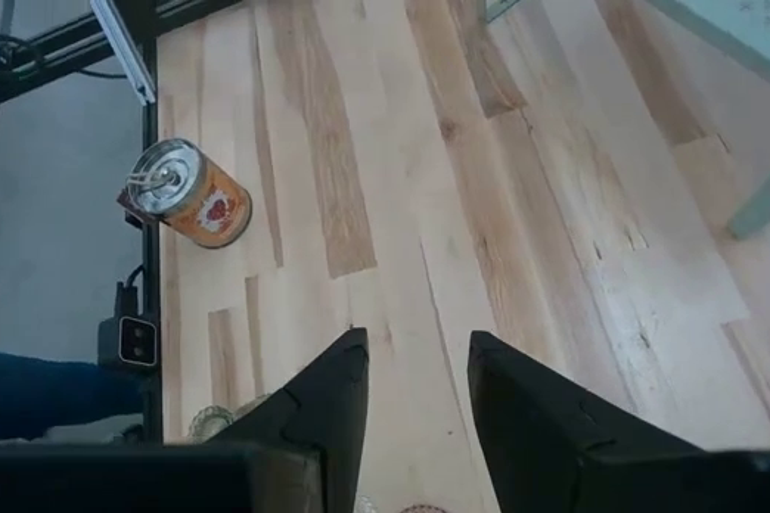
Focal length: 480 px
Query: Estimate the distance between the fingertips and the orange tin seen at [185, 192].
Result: ~0.37 metres
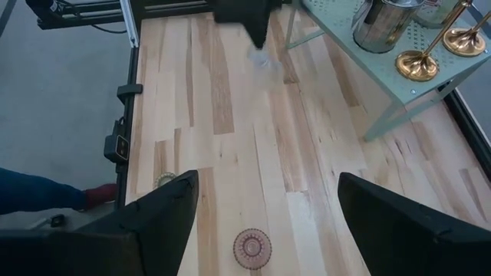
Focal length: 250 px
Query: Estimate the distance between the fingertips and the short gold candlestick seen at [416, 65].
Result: ~0.43 metres
